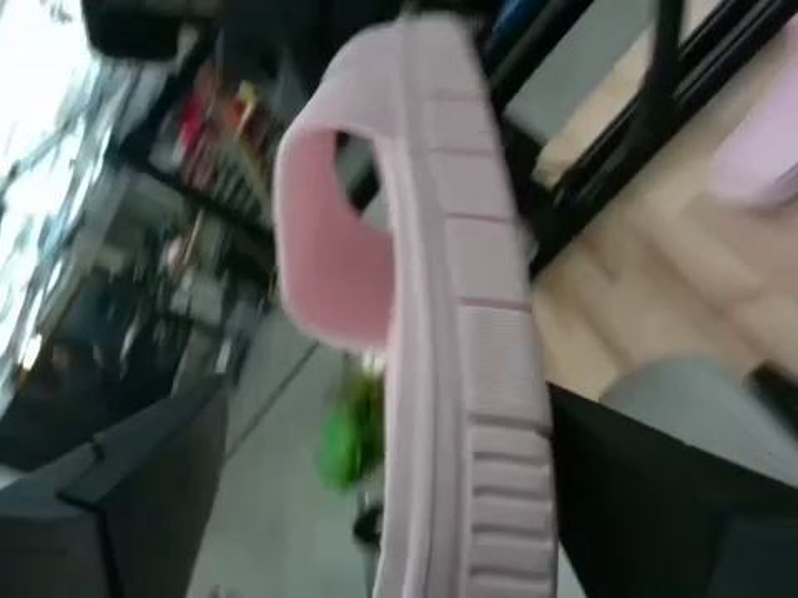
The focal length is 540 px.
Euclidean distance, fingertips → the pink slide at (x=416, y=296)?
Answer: 0.025 metres
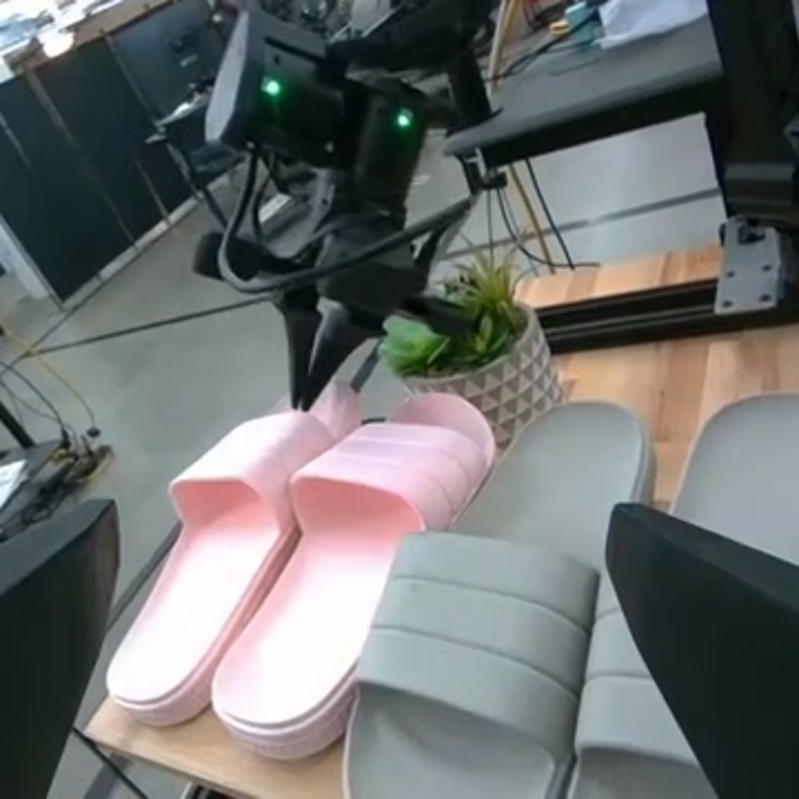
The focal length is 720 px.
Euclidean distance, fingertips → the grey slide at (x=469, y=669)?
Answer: 0.214 metres
